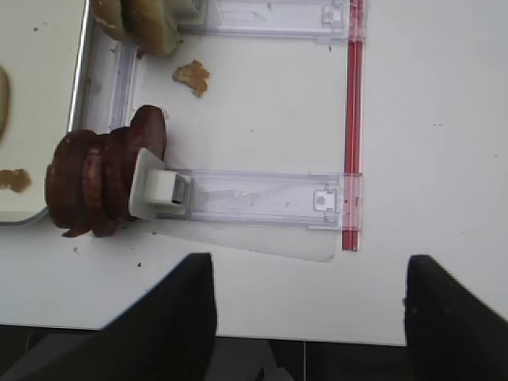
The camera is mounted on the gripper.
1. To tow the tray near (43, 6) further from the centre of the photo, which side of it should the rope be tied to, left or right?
left
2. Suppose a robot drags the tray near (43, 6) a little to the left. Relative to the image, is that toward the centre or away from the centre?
away from the centre
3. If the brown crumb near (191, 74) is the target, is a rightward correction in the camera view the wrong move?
yes
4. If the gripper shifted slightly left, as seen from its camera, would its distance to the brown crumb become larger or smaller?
smaller
